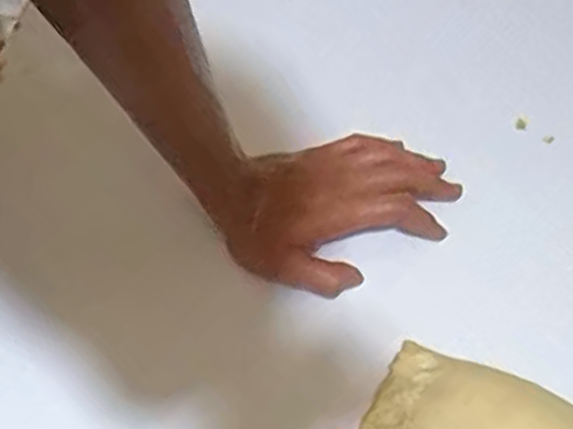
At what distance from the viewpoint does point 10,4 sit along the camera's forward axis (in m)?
1.39

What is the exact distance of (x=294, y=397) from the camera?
531 millimetres

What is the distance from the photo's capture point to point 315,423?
1.680 feet

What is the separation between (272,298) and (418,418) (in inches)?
6.67

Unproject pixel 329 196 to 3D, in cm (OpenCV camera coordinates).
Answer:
(3.0, -1.0, 53.6)

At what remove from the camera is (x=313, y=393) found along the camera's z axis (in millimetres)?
531

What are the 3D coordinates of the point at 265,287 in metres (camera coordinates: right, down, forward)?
(-0.017, 0.062, 0.603)

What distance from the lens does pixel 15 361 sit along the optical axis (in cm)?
54.5

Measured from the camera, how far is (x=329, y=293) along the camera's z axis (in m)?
0.54

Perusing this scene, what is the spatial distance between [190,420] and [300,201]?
17.6cm

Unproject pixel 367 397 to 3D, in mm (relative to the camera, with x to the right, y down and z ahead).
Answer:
(58, 131, 518)

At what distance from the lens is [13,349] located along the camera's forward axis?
55.1 cm

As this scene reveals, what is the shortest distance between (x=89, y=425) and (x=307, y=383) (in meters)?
0.16

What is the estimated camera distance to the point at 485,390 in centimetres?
47.2

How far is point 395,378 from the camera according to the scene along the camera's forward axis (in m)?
0.50

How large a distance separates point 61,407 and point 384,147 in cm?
30.9
